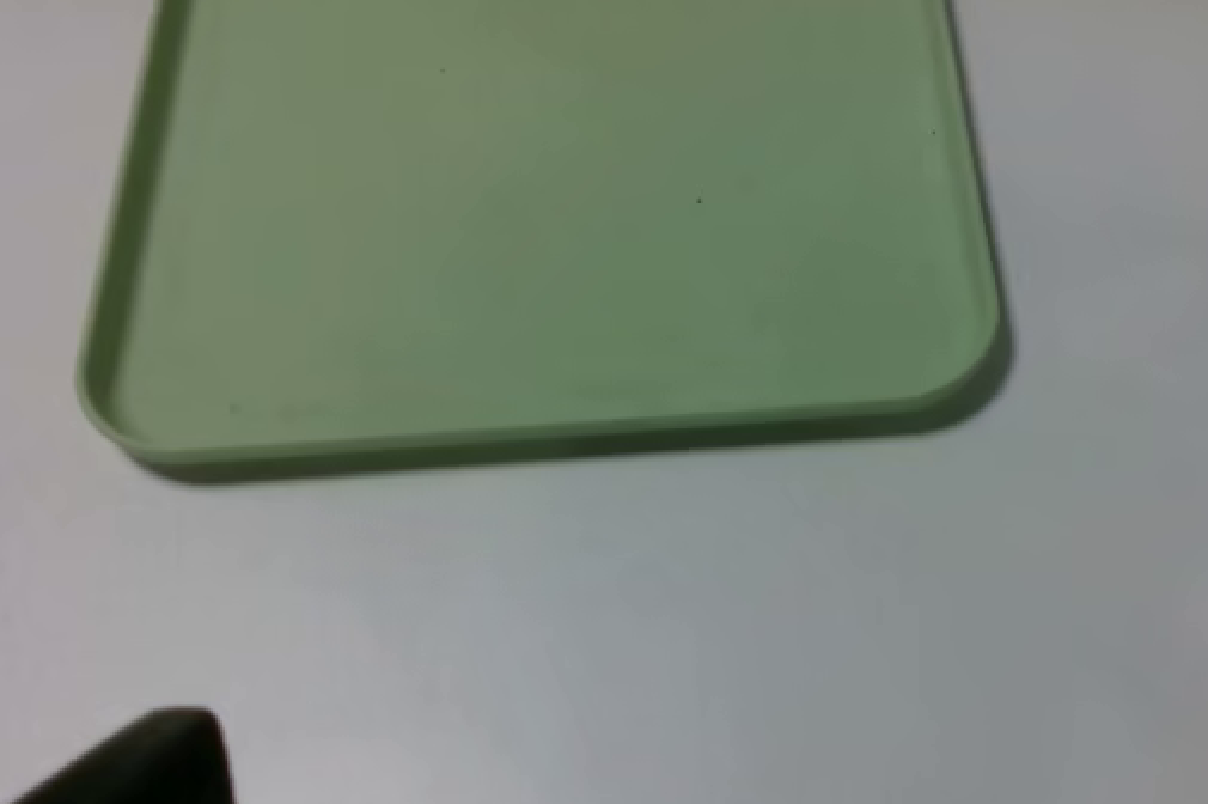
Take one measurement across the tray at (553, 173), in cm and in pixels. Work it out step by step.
Physical size ≈ 27.5 cm
Edge pixels: (123, 171), (979, 171)
Apparent size = 979 - 123 = 856 px
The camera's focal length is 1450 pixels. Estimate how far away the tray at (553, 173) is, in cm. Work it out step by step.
Depth = focal length · physical size / apparent size = 1450 · 27.5 / 856 = 46.6 cm
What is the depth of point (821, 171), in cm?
47.0
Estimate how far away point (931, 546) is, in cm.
40.1
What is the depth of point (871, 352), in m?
0.43
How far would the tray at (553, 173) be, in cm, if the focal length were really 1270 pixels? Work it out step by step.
Depth = focal length · physical size / apparent size = 1270 · 27.5 / 856 = 40.8 cm
